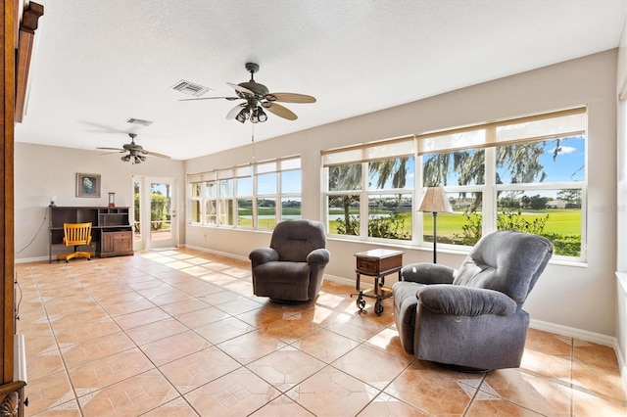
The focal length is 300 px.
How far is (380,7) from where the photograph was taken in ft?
6.87

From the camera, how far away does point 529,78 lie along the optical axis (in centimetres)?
304

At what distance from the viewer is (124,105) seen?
13.2ft

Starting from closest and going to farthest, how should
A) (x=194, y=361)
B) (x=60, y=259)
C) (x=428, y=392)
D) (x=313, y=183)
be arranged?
(x=428, y=392)
(x=194, y=361)
(x=313, y=183)
(x=60, y=259)

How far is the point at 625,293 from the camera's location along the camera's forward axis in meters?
2.05

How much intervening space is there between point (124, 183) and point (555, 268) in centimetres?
866

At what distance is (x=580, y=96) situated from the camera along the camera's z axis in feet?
9.12

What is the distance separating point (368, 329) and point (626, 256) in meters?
2.22

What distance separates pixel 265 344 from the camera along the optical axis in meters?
2.66

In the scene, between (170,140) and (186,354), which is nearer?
(186,354)

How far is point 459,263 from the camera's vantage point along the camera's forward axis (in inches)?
136

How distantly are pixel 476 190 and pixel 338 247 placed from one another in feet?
7.10

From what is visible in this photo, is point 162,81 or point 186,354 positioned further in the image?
point 162,81

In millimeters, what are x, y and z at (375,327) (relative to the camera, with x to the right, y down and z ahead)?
(628, 1202, 3018)

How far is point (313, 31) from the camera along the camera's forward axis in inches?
93.4

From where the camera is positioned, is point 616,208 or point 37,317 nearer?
point 616,208

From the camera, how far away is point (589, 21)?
2268mm

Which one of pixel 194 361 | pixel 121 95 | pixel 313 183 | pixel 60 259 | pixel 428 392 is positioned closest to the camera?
pixel 428 392

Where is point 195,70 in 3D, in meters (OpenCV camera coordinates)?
(-1.21, -1.41, 3.06)

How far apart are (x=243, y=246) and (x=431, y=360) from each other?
507cm

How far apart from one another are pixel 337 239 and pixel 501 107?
281 centimetres

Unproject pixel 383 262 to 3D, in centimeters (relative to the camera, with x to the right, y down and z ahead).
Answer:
(79, 62, 339)

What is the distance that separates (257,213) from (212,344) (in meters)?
4.00
